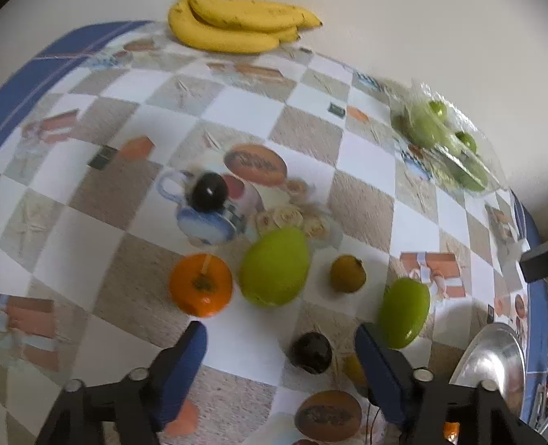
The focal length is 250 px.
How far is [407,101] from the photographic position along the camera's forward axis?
0.911 ft

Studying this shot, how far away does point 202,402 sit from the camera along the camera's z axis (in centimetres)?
11.6

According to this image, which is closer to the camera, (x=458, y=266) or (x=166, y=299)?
(x=166, y=299)

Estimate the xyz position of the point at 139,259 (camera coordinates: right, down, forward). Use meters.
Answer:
(-0.089, 0.022, 0.146)

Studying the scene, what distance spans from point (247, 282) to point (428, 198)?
226 mm

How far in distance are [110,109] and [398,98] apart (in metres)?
0.40

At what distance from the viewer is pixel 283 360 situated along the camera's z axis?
0.14 m

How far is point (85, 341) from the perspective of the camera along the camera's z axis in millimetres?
112

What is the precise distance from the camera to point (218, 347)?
0.13 metres

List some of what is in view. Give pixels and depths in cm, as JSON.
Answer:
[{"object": "orange", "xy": [200, 285], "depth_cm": 12.0}]

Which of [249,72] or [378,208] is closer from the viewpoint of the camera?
[378,208]

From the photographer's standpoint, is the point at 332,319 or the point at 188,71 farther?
the point at 188,71

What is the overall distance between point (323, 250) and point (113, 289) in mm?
150

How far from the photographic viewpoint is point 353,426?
126 millimetres

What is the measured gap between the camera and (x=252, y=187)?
0.19 metres

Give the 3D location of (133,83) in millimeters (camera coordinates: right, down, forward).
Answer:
(-156, -163, 216)

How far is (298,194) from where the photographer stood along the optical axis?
0.642ft

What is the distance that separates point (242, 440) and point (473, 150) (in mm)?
471
